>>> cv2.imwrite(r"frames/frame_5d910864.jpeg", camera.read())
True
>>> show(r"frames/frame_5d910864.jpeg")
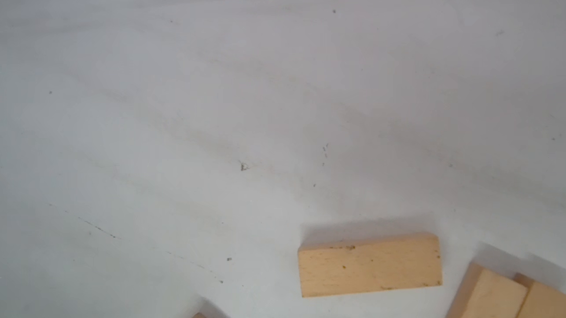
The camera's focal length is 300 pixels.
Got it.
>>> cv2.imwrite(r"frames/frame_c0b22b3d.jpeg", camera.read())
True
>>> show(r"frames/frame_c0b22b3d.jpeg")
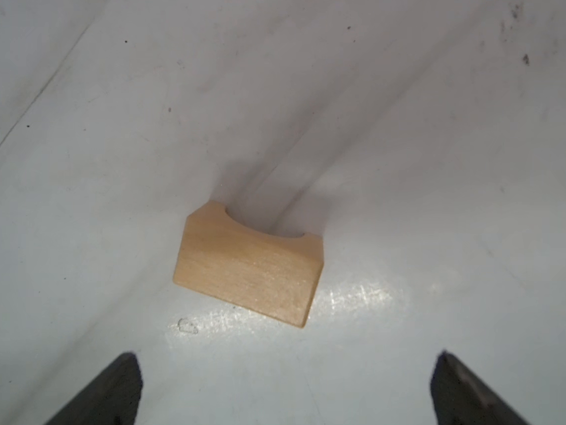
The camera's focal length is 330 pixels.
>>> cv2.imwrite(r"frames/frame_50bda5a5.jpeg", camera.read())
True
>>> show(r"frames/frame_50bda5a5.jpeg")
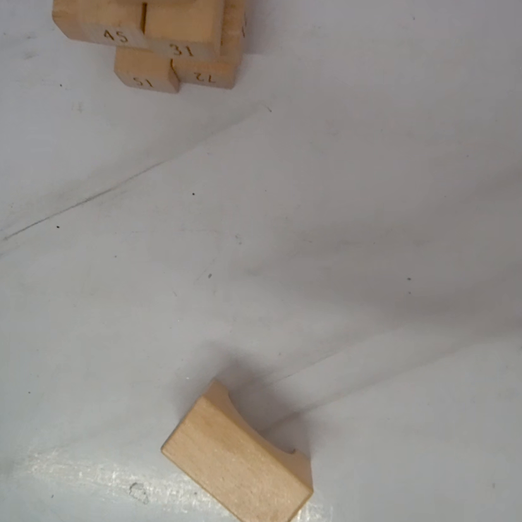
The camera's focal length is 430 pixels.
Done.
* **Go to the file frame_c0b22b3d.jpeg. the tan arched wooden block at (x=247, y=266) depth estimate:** 5.4 in
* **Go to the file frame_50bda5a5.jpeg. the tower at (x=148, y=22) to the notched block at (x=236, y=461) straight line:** 6.1 in
